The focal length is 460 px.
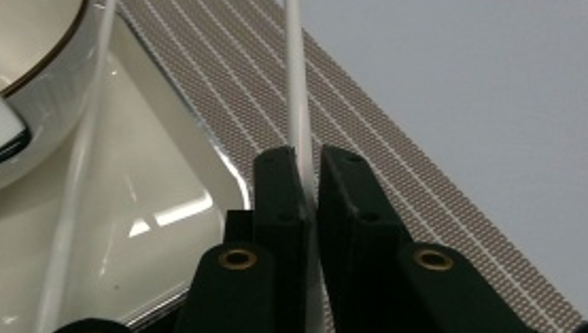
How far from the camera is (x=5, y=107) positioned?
0.092m

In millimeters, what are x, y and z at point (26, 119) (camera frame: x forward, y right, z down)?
(120, -73, -13)

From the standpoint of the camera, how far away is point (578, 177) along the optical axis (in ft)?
0.703

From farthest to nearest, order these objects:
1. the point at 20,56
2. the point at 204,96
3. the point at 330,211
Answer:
the point at 204,96, the point at 20,56, the point at 330,211

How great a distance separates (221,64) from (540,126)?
157mm

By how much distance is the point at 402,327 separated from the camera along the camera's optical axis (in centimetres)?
7.1

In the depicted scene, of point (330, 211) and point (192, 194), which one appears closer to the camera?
point (330, 211)

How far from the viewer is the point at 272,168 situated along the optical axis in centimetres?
9.4

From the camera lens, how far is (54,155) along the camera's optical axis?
0.572ft

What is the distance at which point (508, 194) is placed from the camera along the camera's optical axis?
0.203 meters

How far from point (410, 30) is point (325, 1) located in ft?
0.165

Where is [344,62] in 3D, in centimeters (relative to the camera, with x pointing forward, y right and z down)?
(23.5, 2.5, -5.3)

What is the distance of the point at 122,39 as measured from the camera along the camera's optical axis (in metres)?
0.202

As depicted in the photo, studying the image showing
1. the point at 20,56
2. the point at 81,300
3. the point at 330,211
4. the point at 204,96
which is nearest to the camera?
the point at 330,211

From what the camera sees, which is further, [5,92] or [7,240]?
[7,240]

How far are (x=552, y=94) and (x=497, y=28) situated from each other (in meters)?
0.051

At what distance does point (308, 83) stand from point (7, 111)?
0.149 meters

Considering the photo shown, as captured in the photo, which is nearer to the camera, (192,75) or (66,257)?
(66,257)

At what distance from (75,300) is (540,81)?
241mm

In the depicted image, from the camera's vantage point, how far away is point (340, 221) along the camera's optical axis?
8.3 cm

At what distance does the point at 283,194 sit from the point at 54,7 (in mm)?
124

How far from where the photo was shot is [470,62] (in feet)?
0.814

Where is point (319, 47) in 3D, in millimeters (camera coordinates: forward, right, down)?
(237, 13, -61)
